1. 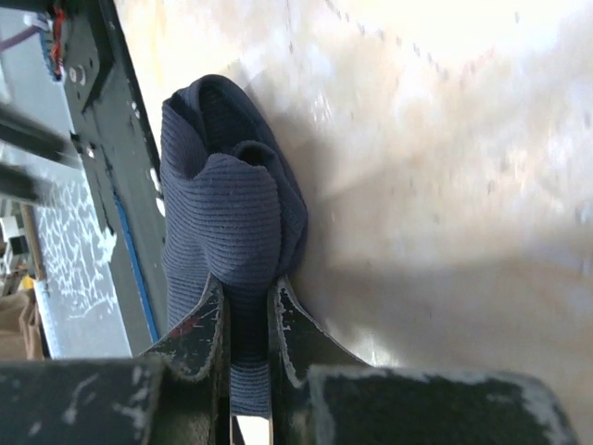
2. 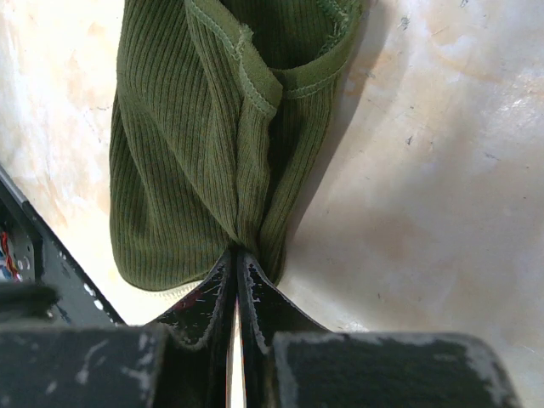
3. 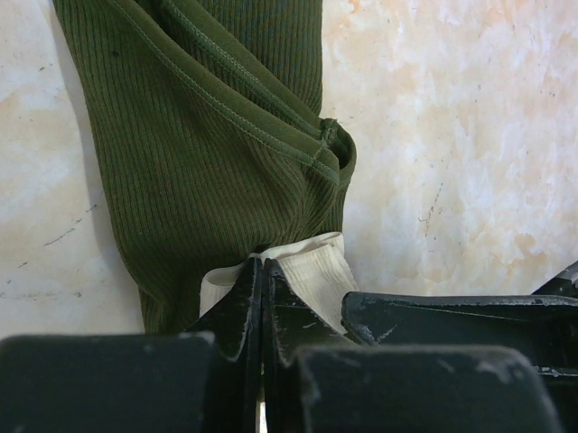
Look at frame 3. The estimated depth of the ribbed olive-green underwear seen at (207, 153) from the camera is 135 millimeters.
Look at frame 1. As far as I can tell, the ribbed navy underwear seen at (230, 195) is 119 millimeters from the camera.
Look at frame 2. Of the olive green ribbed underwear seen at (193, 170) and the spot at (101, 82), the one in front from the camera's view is the olive green ribbed underwear seen at (193, 170).
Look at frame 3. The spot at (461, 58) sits 224 millimeters from the camera.
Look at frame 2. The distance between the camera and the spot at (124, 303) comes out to 244 millimeters.
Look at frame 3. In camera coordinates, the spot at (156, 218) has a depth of 130 millimeters.
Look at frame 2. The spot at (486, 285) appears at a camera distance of 101 millimeters.
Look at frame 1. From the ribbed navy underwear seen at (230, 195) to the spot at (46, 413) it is 92 millimeters.
